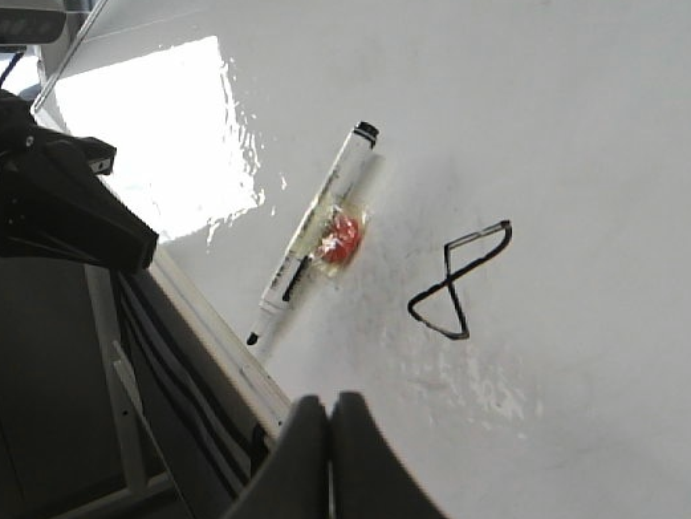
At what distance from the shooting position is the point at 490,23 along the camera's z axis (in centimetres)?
36.0

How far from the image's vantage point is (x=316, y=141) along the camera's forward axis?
42.4 centimetres

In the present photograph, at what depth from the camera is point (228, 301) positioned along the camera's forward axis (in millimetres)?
419

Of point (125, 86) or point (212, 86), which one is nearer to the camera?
point (212, 86)

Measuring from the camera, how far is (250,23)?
0.551 m

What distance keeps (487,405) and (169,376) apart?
0.463m

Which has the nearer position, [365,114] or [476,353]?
[476,353]

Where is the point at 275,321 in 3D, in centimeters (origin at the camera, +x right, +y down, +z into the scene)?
(-4.1, 3.6, 37.4)

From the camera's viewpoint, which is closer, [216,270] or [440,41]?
[440,41]

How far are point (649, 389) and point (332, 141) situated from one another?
244 millimetres

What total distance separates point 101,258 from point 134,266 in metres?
0.017

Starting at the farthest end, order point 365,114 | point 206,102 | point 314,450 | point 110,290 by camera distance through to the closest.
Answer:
1. point 110,290
2. point 206,102
3. point 365,114
4. point 314,450

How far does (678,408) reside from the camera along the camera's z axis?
0.744 ft

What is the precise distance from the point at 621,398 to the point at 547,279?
0.191 ft

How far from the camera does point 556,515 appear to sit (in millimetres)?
238

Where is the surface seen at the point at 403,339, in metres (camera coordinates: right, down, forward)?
(0.028, 0.039, 0.314)

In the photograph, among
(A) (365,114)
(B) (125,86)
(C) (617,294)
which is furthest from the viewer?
(B) (125,86)

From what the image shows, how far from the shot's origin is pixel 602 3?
1.035ft

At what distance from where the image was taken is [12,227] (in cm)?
31.5

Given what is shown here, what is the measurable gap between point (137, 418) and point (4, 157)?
0.960 m

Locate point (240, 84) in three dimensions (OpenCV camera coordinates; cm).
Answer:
(-8.5, -14.1, 52.4)

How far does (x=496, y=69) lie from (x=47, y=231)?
242 millimetres

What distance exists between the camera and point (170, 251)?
0.496 meters
